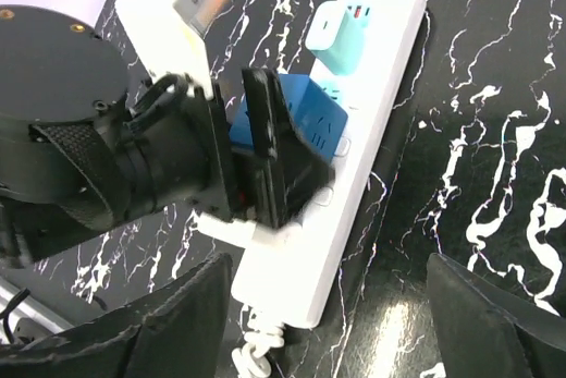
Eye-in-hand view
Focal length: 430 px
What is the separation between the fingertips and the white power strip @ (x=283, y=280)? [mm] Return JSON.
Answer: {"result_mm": 192}
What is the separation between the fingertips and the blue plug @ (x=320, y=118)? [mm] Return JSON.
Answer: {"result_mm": 194}
